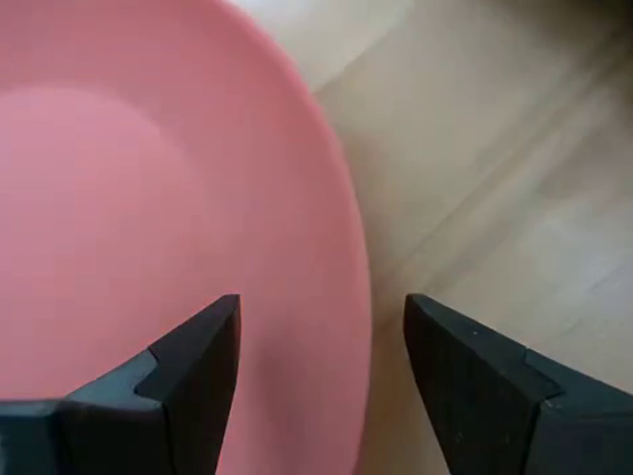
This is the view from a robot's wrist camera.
Can you see whether the surface at (x=211, y=56) or the surface at (x=342, y=289) is farther from the camera? Format: JSON -> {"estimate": "surface at (x=211, y=56)"}
Can you see whether the surface at (x=285, y=422) or the surface at (x=199, y=321) is farther from the camera? Format: JSON -> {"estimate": "surface at (x=285, y=422)"}
What's the distance to the surface at (x=483, y=210) from the camera position in cm? Format: JSON -> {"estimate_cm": 12.0}
